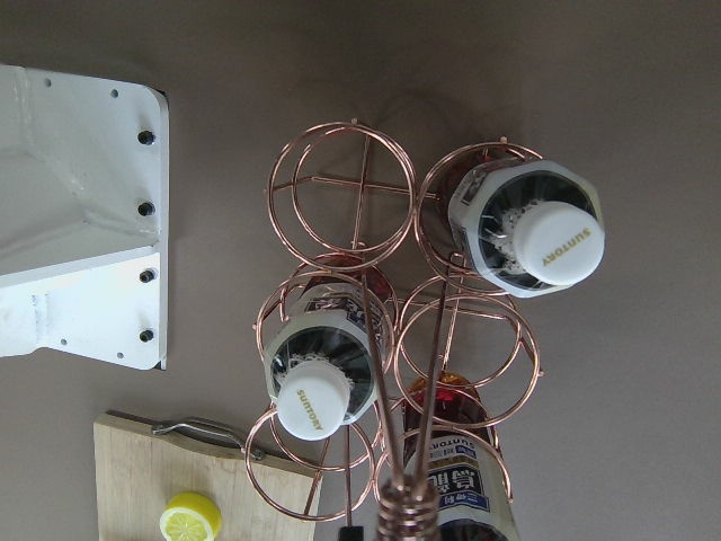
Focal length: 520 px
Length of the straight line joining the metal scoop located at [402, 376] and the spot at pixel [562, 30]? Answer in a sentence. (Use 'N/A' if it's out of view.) N/A
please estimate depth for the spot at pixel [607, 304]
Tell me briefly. 15.9 inches, roughly.
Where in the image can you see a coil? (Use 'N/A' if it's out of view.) [411, 513]
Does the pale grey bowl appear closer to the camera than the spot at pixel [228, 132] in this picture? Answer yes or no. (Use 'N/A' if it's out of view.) N/A
